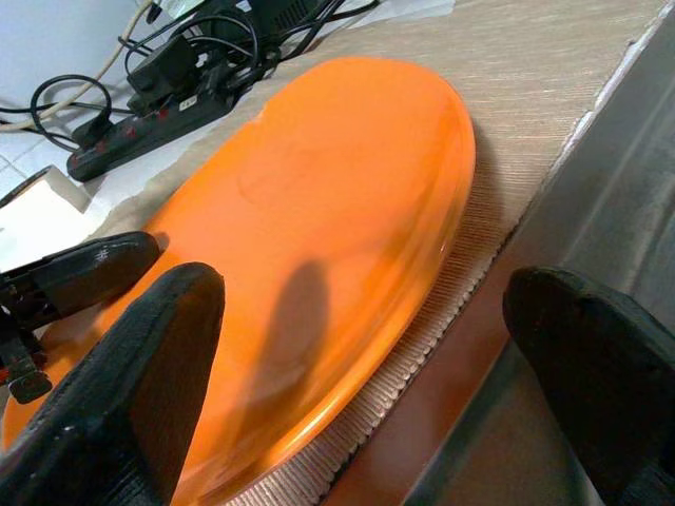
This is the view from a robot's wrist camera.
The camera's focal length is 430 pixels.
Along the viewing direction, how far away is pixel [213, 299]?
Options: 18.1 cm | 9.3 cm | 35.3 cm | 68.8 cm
9.3 cm

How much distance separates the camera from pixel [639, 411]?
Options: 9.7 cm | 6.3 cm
6.3 cm

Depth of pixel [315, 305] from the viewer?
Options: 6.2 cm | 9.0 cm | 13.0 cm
13.0 cm

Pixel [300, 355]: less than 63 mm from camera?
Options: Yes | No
No

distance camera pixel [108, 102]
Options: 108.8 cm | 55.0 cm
55.0 cm

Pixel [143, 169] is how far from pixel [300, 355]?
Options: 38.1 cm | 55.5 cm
38.1 cm

